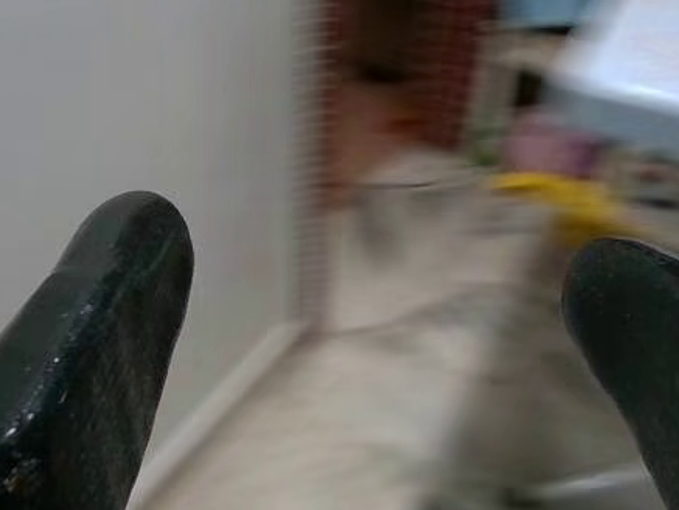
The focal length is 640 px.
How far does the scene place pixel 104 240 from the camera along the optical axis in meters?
0.083

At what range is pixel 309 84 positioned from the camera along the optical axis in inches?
35.05

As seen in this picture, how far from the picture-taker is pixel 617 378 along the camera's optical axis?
9.1 centimetres

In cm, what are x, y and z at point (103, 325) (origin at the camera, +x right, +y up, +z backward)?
(-2.5, -0.7, -6.8)

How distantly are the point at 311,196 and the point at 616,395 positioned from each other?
913mm

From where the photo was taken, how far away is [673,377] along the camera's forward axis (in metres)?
0.078

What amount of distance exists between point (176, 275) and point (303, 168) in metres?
0.880

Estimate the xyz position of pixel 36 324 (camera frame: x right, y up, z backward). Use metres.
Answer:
(-0.032, -0.007, -0.067)

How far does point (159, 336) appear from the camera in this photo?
0.289 ft

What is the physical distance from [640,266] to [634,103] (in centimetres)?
44.8

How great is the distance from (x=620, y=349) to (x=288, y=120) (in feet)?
2.752

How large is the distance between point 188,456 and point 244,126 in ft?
1.606

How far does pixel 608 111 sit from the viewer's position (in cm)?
49.1

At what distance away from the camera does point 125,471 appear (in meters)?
0.078

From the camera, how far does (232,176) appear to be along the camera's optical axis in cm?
83.6

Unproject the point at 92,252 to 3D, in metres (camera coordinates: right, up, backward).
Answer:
(-0.031, 0.000, -0.080)

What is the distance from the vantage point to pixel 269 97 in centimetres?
84.7

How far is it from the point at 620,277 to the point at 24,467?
7.9 centimetres
